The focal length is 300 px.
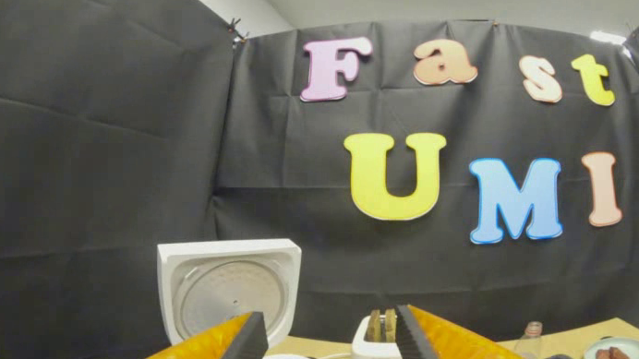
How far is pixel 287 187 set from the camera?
1100 mm

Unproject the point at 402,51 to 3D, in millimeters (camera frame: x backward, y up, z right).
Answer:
(-1104, 618, 343)

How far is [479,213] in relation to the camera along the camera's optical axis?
862mm

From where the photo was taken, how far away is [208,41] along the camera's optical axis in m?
1.19

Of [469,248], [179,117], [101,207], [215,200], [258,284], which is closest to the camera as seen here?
[258,284]

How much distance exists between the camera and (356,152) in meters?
1.04

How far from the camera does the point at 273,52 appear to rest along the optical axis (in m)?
1.32

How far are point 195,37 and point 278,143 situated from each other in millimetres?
692

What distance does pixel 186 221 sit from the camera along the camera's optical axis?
1040 millimetres

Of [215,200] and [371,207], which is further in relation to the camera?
[215,200]

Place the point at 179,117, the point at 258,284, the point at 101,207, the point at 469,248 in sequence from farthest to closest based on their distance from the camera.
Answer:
the point at 179,117 → the point at 469,248 → the point at 101,207 → the point at 258,284

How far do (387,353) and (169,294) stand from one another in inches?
17.20

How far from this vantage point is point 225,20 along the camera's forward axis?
1.31 metres

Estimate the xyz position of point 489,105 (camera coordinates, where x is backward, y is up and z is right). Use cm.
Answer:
(-91.1, 30.8, 61.3)

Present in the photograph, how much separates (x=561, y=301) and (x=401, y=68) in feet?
3.94

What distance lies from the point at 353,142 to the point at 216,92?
701 mm

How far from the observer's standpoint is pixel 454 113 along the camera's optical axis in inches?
37.62

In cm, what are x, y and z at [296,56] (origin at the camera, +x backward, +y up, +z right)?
(-126.7, 65.1, -10.9)

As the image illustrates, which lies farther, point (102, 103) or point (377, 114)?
point (377, 114)

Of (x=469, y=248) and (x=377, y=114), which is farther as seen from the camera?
(x=377, y=114)

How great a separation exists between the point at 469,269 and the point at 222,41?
1574 millimetres

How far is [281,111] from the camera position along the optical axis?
3.955 feet

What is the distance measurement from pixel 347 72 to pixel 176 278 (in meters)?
1.08
